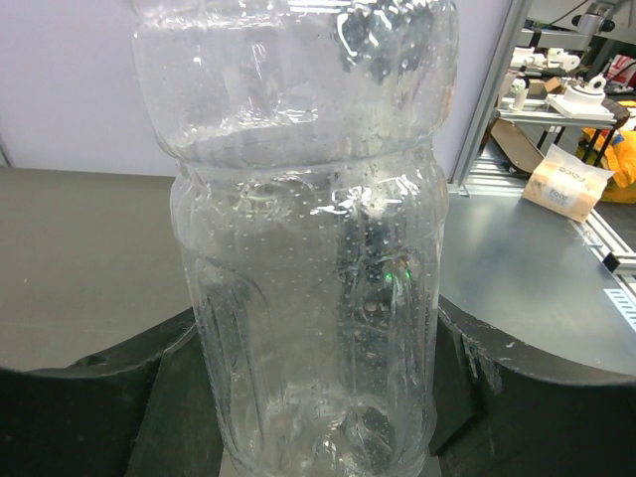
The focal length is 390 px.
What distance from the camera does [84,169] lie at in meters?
0.861

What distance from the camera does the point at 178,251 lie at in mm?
662

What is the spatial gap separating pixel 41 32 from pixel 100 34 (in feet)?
0.345

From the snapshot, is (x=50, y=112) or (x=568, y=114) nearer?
(x=50, y=112)

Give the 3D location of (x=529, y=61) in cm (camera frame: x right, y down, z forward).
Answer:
(66.6, -57.5, 124.1)

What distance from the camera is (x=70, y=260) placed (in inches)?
24.57

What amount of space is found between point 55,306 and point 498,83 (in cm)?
85.4

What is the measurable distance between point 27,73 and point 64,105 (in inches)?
3.00

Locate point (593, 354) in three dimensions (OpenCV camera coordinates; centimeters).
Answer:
(40.0, 17.0, 56.7)

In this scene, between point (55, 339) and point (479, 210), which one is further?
point (479, 210)

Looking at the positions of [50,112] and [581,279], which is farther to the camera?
[50,112]

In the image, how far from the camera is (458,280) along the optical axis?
2.182ft

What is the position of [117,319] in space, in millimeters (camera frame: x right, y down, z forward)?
(-290, 114, 544)

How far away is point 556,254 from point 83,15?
965 mm

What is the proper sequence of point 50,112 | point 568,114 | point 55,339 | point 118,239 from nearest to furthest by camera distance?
point 55,339
point 118,239
point 50,112
point 568,114

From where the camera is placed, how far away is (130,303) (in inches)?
22.36

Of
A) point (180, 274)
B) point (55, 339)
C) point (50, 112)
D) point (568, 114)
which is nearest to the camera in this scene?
point (55, 339)

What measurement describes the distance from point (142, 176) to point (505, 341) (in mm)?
876

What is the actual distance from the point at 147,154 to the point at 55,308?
0.404 meters

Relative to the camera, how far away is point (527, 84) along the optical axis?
130.4cm

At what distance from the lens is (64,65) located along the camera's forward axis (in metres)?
0.722

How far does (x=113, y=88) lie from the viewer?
0.749 meters

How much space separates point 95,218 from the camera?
0.713 meters
